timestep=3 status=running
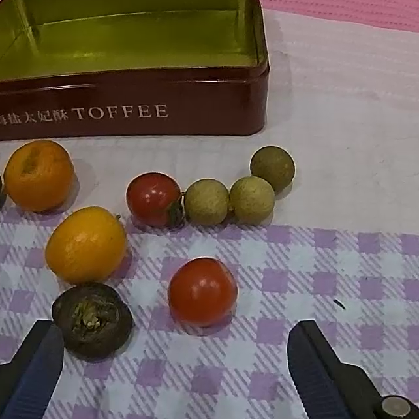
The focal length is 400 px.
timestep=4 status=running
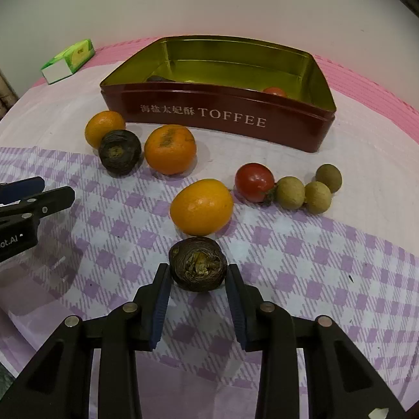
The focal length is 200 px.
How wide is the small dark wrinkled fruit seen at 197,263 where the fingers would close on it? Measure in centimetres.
3.3

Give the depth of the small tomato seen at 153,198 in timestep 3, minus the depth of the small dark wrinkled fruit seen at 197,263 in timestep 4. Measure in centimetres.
8.9

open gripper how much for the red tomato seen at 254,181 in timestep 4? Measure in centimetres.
2.7

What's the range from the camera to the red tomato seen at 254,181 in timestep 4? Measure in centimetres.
12.7

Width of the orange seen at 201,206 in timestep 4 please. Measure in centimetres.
3.9

